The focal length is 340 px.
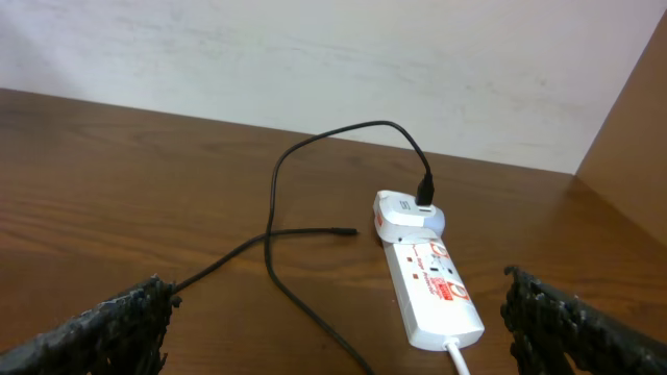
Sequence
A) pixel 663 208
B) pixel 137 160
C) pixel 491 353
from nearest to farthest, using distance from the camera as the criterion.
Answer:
pixel 491 353 < pixel 137 160 < pixel 663 208

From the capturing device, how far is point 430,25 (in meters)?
0.54

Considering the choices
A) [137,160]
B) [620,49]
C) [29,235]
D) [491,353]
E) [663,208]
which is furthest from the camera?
[620,49]

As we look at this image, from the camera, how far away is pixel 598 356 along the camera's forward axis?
0.210 feet

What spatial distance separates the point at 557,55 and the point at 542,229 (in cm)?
30.8

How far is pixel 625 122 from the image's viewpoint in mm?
581

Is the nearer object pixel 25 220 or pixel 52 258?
pixel 52 258

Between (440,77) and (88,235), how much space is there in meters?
0.55

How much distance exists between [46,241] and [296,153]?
0.33 metres

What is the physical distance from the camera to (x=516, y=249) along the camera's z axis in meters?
0.42

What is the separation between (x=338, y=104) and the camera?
596 mm

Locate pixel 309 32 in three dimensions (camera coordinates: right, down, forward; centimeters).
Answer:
(-3.4, -24.3, 53.5)

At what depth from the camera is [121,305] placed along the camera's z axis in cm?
7.6

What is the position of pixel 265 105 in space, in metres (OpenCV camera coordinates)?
(-0.113, -0.140, 0.591)

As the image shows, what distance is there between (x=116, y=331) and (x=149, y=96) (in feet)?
1.95

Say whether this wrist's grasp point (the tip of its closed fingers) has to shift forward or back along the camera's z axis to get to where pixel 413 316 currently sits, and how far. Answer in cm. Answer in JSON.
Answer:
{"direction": "forward", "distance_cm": 18.5}

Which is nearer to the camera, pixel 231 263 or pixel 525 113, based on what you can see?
pixel 231 263

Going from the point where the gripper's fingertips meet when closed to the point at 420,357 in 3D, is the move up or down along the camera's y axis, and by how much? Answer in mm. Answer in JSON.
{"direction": "down", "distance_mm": 102}

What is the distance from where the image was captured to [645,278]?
1.357ft

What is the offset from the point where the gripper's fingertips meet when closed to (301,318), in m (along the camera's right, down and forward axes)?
(-0.024, 0.076, 0.188)

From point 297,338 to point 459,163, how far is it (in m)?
0.48

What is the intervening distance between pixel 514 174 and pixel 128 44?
2.282 feet

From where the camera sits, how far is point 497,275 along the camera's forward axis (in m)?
0.37

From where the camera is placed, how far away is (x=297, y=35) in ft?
1.76

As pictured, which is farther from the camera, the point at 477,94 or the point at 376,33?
the point at 477,94

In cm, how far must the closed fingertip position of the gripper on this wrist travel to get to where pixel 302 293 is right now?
22.2

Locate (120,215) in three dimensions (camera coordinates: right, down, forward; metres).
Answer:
(-0.221, 0.031, 0.354)
